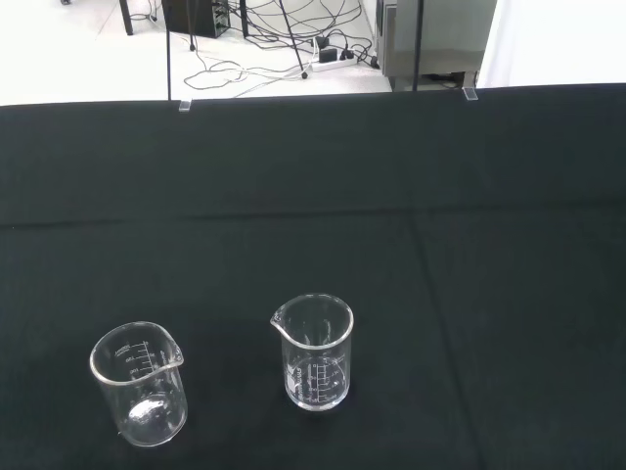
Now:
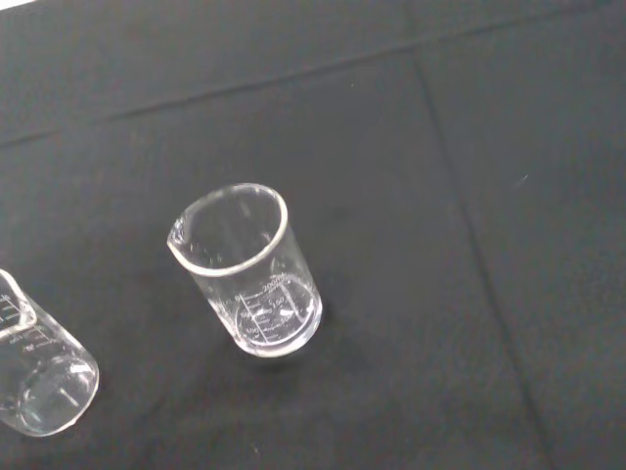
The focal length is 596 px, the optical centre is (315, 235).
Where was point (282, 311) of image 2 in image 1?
[334, 380]
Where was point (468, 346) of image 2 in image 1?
[445, 421]
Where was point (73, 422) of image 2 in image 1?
[168, 440]
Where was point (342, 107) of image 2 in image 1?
[360, 244]
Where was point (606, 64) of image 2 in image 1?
[538, 250]
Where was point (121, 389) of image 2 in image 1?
[205, 420]
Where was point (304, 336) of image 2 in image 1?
[336, 400]
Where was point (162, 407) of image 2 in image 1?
[237, 436]
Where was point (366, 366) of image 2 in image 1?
[379, 426]
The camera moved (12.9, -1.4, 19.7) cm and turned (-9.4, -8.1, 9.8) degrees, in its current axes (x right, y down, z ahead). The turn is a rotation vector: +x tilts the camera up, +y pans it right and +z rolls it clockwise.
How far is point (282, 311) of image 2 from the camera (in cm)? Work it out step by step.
Same point in image 1: (334, 380)
Lens distortion: small
With the camera's turn undone = (334, 380) rotated by (9.4, 8.1, -9.8) degrees = (434, 269)
Parallax in x = 434 − 282 = 152 px
Pixels from centre = 434 − 315 = 119 px
Depth = (focal length × move right − pixels from centre × move ahead) / parallax = (596 × 12.9 − 119 × 19.7) / 152 = (7688.4 − 2344.3) / 152 = 5344.1 / 152 = 35.2 cm
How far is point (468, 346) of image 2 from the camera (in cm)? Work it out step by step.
Same point in image 1: (445, 421)
Lens distortion: small
With the camera's turn undone = (445, 421) rotated by (9.4, 8.1, -9.8) degrees = (553, 292)
Parallax in x = 553 − 468 = 85 px
Pixels from centre = 553 − 315 = 238 px
Depth = (focal length × move right − pixels from centre × move ahead) / parallax = (596 × 12.9 − 238 × 19.7) / 85 = (7688.4 − 4688.6) / 85 = 2999.8 / 85 = 35.3 cm
